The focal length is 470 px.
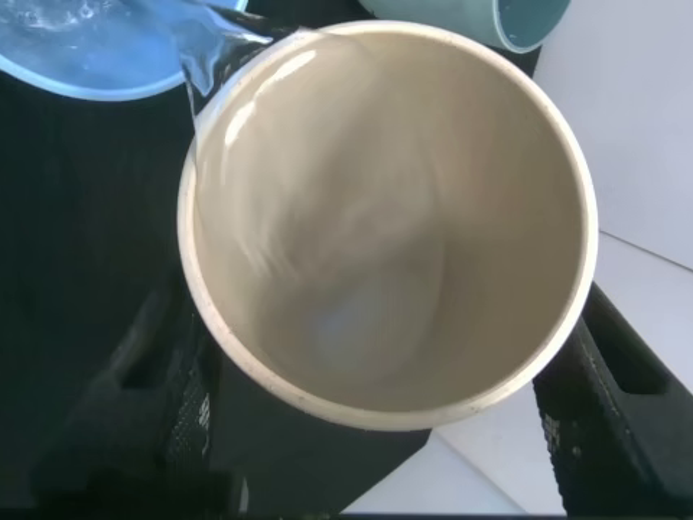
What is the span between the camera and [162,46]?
138 millimetres

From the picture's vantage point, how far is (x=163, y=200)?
24.6cm

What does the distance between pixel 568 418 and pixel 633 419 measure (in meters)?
0.015

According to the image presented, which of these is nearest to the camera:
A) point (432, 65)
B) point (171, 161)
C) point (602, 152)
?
point (432, 65)

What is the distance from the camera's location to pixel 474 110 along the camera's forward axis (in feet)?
0.322

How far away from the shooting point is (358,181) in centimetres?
11.6

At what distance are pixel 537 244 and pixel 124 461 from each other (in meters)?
0.080

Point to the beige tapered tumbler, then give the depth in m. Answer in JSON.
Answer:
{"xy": [393, 218], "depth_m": 0.120}

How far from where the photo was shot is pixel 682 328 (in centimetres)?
43.0

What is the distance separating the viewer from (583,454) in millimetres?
79

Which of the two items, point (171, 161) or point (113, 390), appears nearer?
point (113, 390)

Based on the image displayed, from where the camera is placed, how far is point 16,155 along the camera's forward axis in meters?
0.190

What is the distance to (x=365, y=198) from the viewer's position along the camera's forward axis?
0.118m

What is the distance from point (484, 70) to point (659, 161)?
406 mm

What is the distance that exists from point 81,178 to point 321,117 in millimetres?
159

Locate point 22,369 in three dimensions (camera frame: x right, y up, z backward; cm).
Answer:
(-16.4, -5.5, -23.2)

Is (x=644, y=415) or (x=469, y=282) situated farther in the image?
(x=469, y=282)

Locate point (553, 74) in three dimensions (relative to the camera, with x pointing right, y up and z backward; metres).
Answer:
(0.198, 0.177, -0.451)
